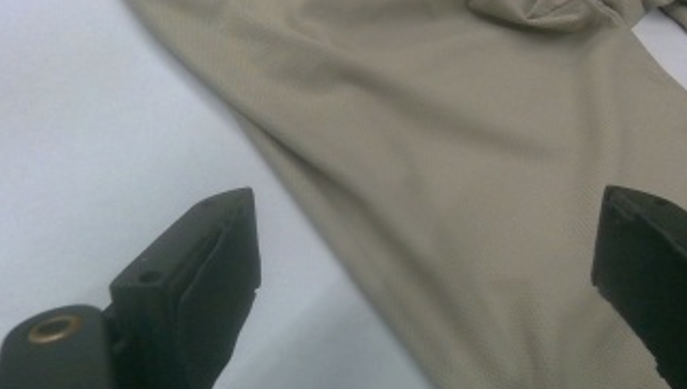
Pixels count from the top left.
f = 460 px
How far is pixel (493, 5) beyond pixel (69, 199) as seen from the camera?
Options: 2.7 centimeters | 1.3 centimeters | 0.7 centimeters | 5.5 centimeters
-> 5.5 centimeters
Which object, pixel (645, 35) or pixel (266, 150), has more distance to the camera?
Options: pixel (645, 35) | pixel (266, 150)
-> pixel (645, 35)
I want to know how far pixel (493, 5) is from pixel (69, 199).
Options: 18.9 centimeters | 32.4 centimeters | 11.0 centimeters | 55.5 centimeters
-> 18.9 centimeters
